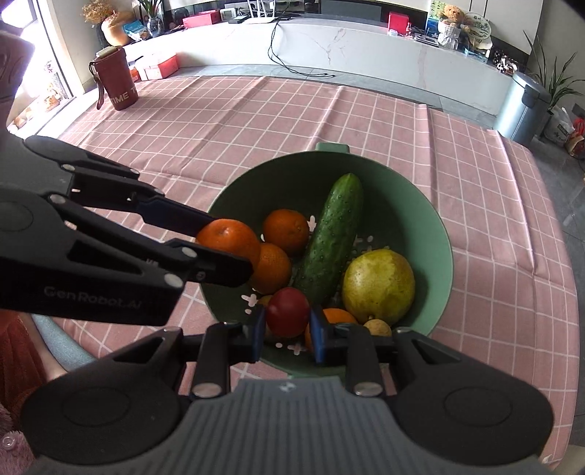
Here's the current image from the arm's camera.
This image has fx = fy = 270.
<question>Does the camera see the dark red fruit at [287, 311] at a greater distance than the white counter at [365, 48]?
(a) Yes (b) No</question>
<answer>b</answer>
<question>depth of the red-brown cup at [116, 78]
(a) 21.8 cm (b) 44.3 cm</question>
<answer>b</answer>
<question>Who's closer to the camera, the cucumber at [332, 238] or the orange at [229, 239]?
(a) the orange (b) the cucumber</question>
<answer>a</answer>
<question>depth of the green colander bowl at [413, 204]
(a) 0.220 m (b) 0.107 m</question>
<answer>a</answer>
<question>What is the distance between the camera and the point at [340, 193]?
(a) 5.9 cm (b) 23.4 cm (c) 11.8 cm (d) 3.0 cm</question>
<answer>b</answer>
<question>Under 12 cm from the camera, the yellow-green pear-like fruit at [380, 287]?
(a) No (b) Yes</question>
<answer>a</answer>
